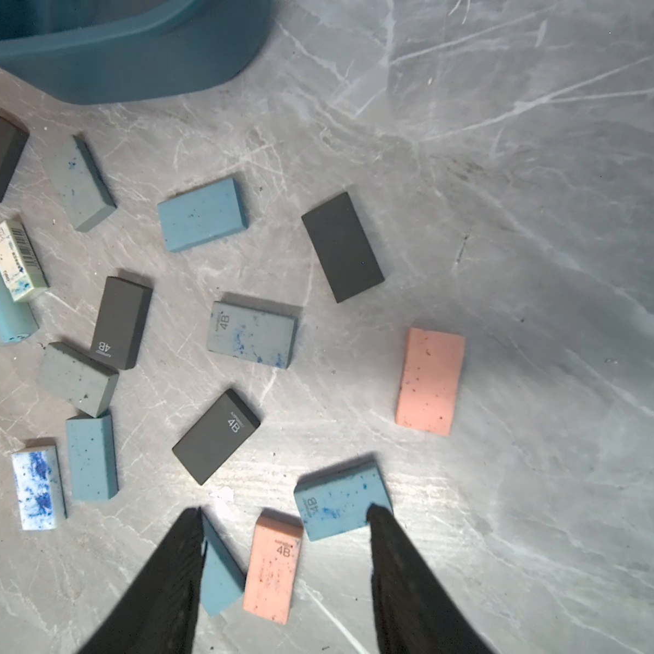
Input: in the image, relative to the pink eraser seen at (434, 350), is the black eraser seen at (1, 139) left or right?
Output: left
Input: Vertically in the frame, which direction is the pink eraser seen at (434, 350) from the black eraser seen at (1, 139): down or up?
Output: down
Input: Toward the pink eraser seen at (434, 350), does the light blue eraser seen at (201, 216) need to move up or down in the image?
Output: down
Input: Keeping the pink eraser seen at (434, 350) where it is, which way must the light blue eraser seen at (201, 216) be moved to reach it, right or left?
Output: right
